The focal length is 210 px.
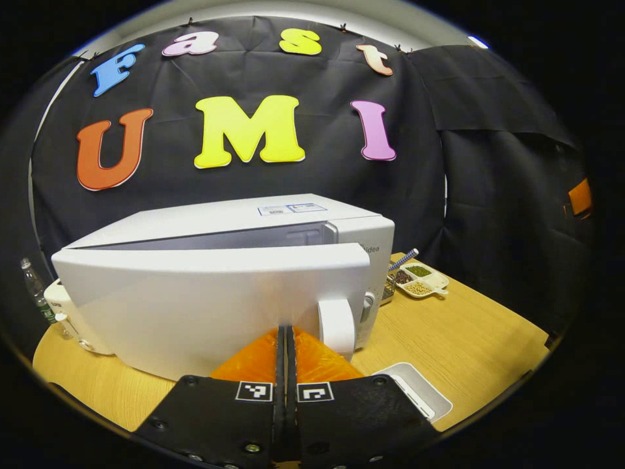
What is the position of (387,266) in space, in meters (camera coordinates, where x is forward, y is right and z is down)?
(0.225, 0.087, 0.041)

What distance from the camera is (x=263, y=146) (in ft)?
1.90

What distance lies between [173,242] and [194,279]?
0.07m

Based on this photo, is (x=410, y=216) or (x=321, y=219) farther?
(x=410, y=216)

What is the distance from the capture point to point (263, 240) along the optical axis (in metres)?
0.18

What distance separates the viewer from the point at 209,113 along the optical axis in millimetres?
479

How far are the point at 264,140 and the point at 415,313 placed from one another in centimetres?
66.6

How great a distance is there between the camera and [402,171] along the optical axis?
738 millimetres

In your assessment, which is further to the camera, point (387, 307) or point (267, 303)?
point (387, 307)

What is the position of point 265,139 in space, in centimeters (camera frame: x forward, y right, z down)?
(57.5, -14.0, -34.0)

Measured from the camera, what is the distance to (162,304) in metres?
0.11

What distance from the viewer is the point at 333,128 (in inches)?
25.37

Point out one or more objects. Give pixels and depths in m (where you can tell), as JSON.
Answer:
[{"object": "white loop handle", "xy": [336, 326], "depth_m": 0.121}, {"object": "pale wooden tabletop", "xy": [463, 339]}]

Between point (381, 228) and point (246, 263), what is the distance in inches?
5.60

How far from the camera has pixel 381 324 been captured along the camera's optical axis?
0.35 meters

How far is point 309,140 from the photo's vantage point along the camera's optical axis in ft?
2.06

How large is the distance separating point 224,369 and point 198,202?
56.2cm

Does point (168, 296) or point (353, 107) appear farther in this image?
point (353, 107)
